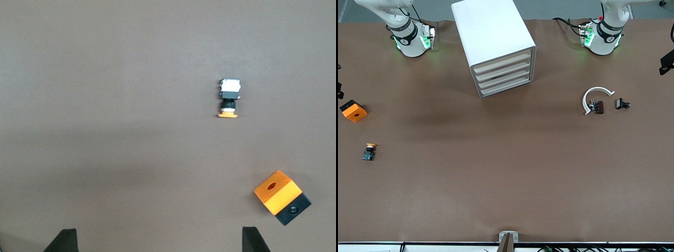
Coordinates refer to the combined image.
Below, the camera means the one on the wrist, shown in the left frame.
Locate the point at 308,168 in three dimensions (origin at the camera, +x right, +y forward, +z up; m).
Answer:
(0.304, 0.590, -0.091)

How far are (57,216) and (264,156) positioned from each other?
0.473 meters

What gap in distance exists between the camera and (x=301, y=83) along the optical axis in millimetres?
567

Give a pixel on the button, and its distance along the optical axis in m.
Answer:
[229, 98], 0.562 m

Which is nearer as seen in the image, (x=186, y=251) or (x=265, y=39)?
(x=265, y=39)

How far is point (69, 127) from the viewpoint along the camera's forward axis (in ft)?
1.954

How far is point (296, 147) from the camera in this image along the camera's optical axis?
1.918 ft

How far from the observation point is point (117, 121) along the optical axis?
0.590 meters

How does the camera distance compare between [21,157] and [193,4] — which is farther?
[21,157]

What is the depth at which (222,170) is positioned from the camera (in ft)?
1.958

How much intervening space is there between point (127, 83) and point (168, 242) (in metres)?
0.361

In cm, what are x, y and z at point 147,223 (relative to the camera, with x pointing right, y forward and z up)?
(-4.5, 61.9, -21.8)

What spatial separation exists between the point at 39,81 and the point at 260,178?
50.7cm

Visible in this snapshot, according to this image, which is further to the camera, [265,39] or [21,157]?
[21,157]

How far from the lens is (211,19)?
55.7cm

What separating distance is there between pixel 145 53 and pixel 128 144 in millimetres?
190

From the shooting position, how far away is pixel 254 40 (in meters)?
0.559

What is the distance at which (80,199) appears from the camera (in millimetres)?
616
